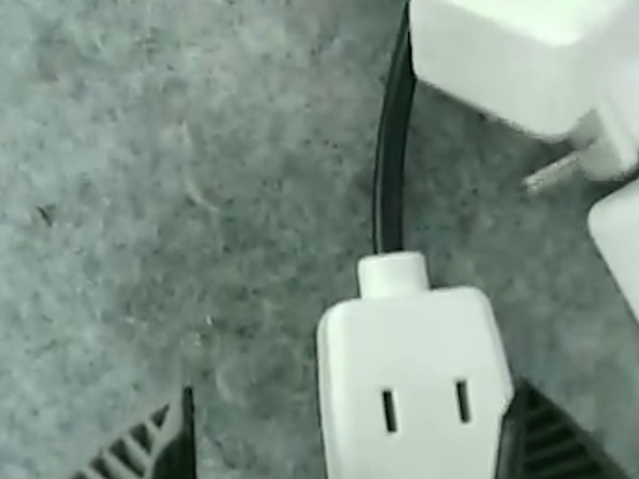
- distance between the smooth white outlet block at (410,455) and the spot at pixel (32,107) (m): 0.071
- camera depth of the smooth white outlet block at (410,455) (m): 0.114
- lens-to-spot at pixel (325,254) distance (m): 0.125
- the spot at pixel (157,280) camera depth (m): 0.120
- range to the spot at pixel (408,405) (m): 0.116
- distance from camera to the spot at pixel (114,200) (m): 0.119
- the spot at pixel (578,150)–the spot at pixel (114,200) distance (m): 0.068
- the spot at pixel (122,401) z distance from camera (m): 0.120
